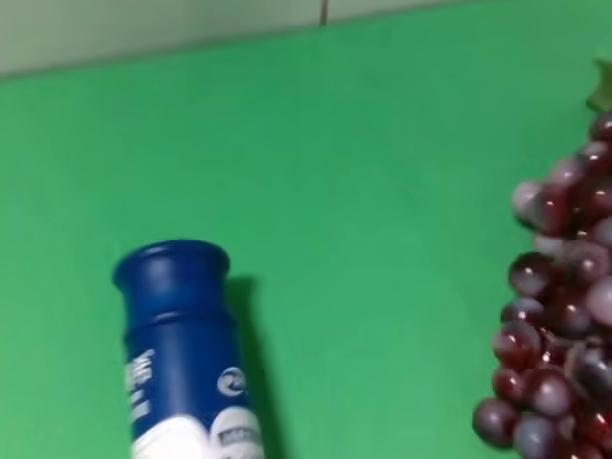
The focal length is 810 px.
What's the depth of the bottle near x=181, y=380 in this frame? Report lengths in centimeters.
30.5 centimeters
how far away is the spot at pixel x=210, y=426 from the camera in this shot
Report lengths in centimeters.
29.9 centimeters
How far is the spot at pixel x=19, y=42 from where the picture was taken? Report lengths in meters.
0.492 meters
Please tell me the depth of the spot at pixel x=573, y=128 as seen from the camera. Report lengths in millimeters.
446 millimeters
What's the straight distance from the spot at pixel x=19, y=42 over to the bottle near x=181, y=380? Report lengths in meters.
0.284 meters
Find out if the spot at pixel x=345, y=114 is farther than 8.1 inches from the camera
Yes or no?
yes
